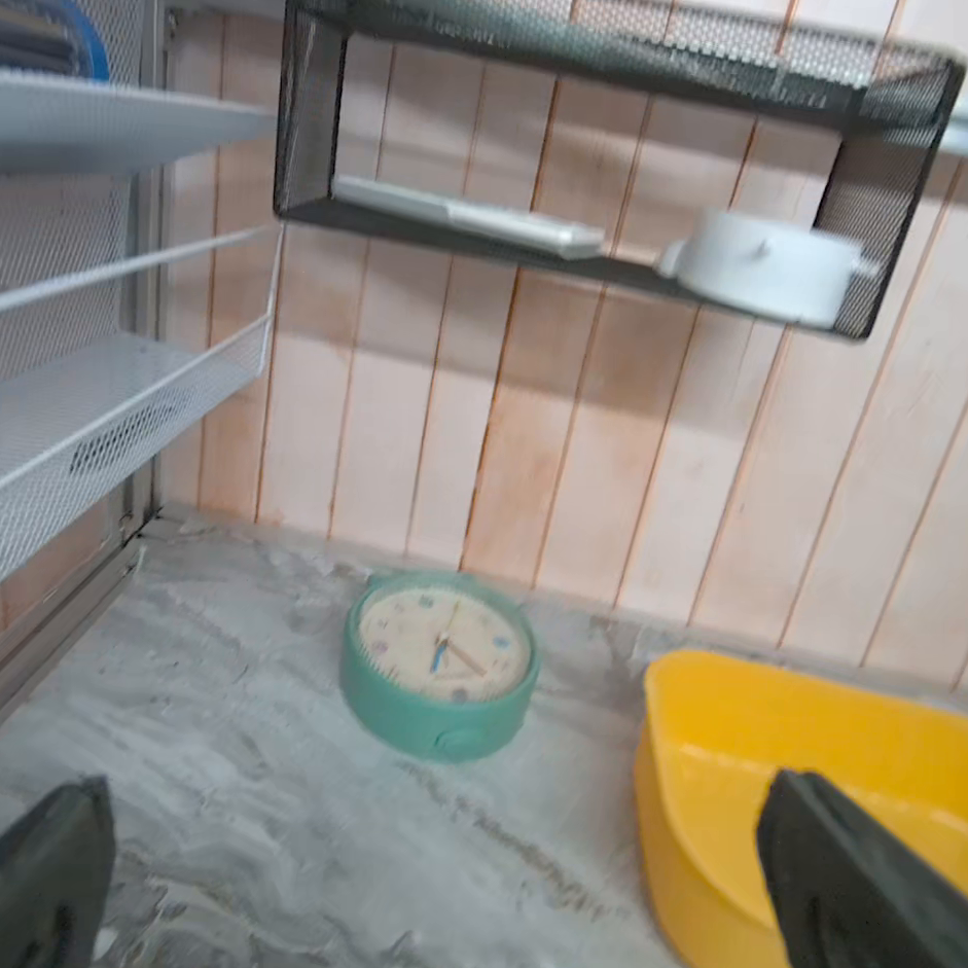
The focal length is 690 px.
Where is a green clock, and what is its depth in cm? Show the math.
Location: (437, 675)
Opposite edges: (343, 655), (536, 677)
Apparent span = √((536 − 343)² + (677 − 655)²) = 194 px
Real span ≈ 11.3 cm
Depth = focal length × real span ÷ apparent span = 690 × 11.3 ÷ 194 = 40.2 cm
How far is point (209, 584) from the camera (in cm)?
48.2
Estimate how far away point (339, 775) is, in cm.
36.3
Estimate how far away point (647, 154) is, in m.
0.49
